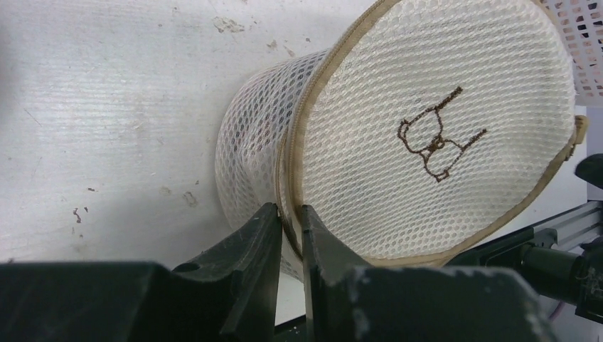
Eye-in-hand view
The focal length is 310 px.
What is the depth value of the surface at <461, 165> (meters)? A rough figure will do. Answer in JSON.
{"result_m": 0.17}
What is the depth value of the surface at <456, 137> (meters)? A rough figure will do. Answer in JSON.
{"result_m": 0.16}
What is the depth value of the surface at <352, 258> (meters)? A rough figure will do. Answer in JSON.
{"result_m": 0.08}
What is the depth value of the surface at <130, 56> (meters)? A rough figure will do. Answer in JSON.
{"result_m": 0.19}
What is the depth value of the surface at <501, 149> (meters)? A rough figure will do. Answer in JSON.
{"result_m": 0.17}
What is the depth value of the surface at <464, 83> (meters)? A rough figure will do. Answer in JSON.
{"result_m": 0.14}
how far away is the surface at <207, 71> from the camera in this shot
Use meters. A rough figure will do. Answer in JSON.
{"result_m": 0.21}
